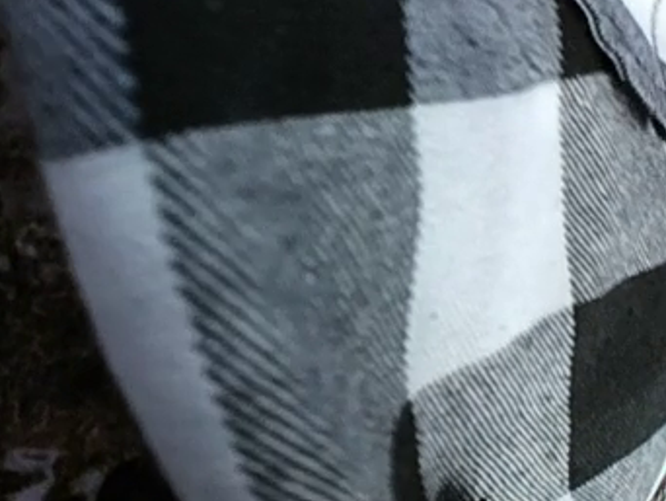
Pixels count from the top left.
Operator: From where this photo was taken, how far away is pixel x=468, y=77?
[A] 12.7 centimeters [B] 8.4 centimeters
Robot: B
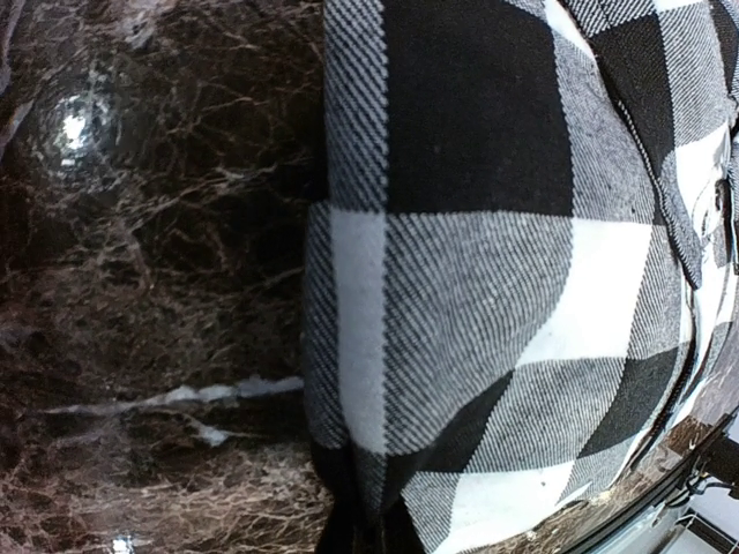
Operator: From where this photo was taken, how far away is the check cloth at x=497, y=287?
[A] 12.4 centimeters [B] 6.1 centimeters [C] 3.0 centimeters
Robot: B
